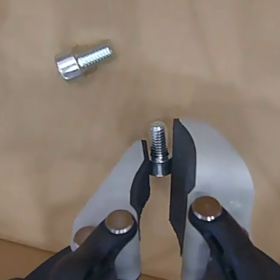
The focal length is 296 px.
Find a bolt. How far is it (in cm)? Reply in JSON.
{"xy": [160, 148], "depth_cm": 12.2}
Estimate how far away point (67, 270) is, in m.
0.07
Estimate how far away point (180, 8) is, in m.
0.12
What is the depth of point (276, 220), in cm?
17.1
